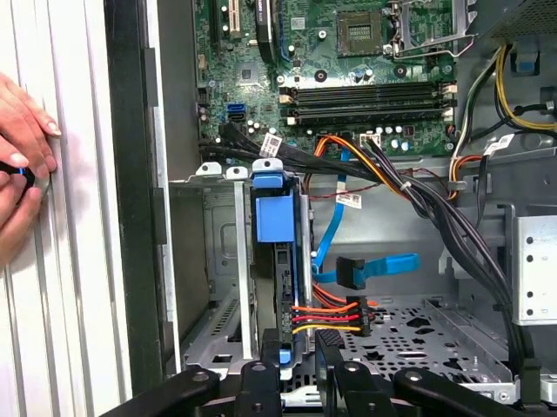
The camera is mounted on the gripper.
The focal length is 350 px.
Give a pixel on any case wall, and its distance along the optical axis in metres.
(131, 200), 0.186 meters
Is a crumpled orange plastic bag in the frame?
no
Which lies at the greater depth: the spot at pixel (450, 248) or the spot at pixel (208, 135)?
the spot at pixel (208, 135)
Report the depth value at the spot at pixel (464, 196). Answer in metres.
0.306 meters
